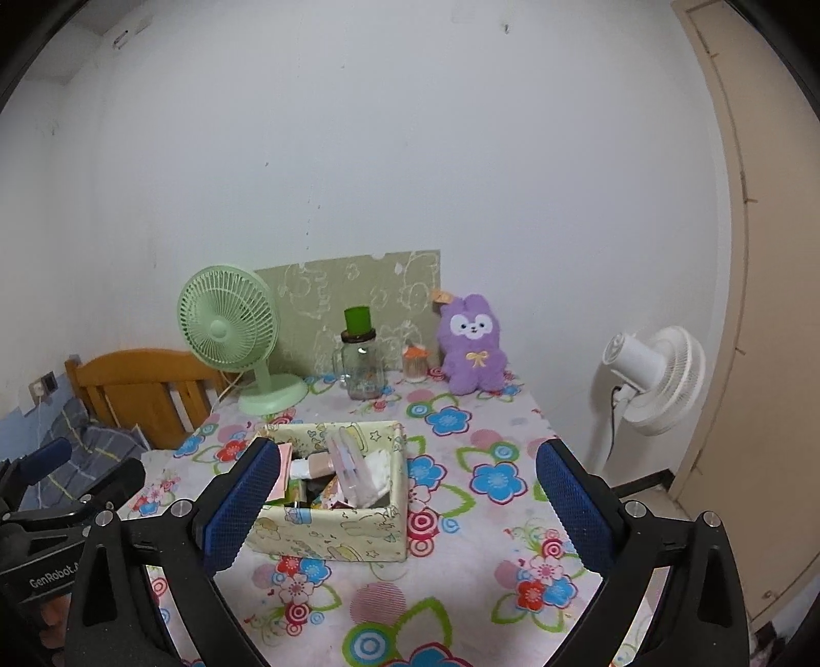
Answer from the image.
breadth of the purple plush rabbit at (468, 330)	12.2 centimeters
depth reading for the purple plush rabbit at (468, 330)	64.8 centimeters
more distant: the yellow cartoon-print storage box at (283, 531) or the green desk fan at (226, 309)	the green desk fan
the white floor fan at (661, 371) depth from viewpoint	57.5 centimeters
